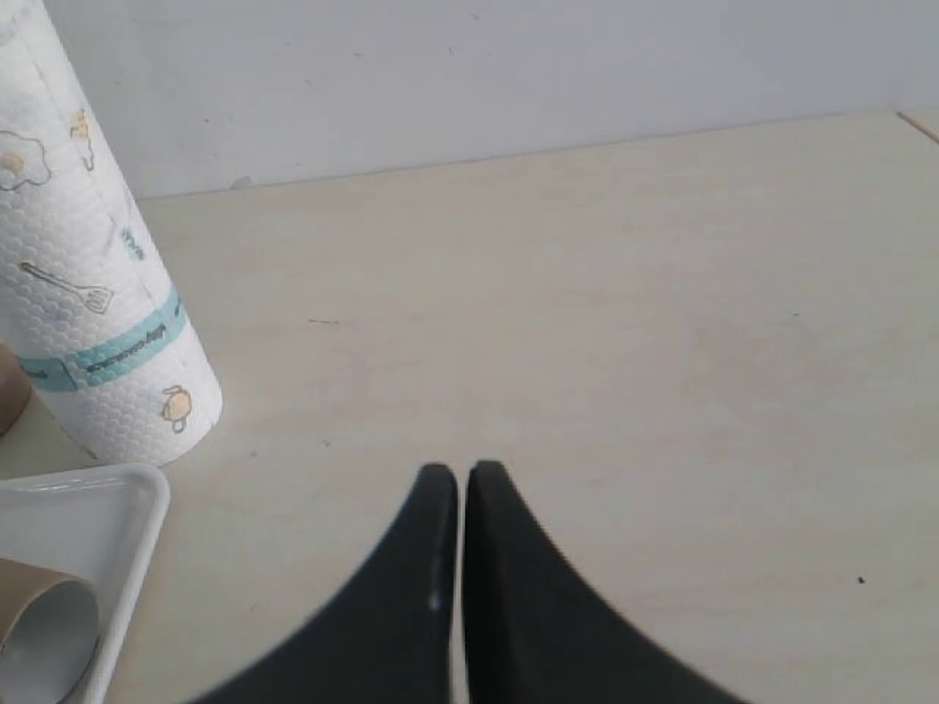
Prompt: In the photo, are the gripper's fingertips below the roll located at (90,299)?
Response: yes

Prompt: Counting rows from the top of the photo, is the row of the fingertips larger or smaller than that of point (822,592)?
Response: smaller

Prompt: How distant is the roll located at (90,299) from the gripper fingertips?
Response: 0.279 m

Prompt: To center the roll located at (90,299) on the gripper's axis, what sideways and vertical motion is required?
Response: left 0.170 m / down 0.036 m

